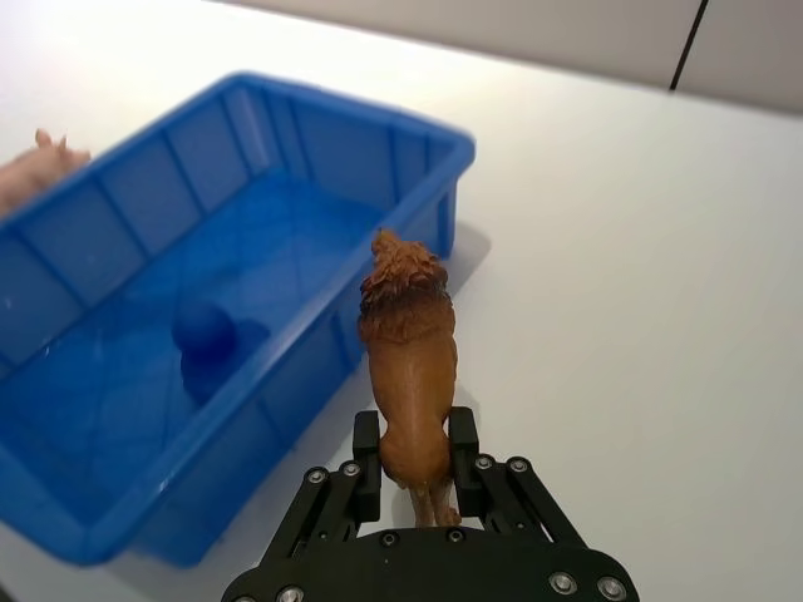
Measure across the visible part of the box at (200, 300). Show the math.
Actual size ≈ 17.9 cm
Opposite edges: (58, 185), (325, 401)
Size in the image = √((325 − 58)² + (401 − 185)²) = 343 px
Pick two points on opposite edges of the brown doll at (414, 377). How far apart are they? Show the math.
Actual size ≈ 2.9 cm
Opposite edges: (371, 381), (456, 375)
Size in the image = √((456 − 371)² + (381 − 375)²) = 85 px
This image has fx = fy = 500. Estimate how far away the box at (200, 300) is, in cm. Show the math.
Depth = focal length × actual size ÷ size in the image = 500 × 17.9 ÷ 343 = 26.1 cm
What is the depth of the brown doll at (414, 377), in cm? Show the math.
Depth = focal length × actual size ÷ size in the image = 500 × 2.9 ÷ 85 = 17.1 cm
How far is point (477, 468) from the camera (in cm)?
14.5
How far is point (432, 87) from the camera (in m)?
0.431
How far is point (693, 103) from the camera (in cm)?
38.3
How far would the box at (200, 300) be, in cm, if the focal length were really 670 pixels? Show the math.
Depth = focal length × actual size ÷ size in the image = 670 × 17.9 ÷ 343 = 35.0 cm
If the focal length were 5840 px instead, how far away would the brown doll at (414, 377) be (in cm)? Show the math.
Depth = focal length × actual size ÷ size in the image = 5840 × 2.9 ÷ 85 = 199.2 cm
